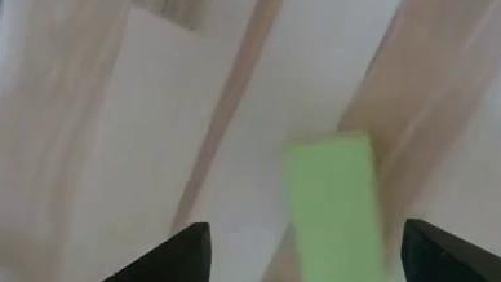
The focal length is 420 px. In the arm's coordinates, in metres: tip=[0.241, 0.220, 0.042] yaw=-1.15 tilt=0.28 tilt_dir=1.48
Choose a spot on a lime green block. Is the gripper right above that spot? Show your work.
Lime green block: pixel (329, 166)
Where the gripper would land: (320, 214)
Offset right in the picture: about 0.002 m
Offset up in the picture: about 0.015 m
Picture right, in the arm's axes = (cos(yaw), sin(yaw)) = (cos(-1.15), sin(-1.15)) = (0.408, -0.913)
Picture up, in the arm's axes = (-sin(yaw), cos(yaw)) = (0.913, 0.408)
Move = offset right * picture right + offset up * picture up = 0.002 * (0.408, -0.913) + 0.015 * (0.913, 0.408) = (0.015, 0.004) m
Goal = tip + move = (0.241, 0.220) + (0.015, 0.004) = (0.256, 0.224) m
Length of the move = sqrt(0.015^2 + 0.004^2) = 0.016 m
Lined up (within 0.02 m)? 0.016 < 0.02, so yes
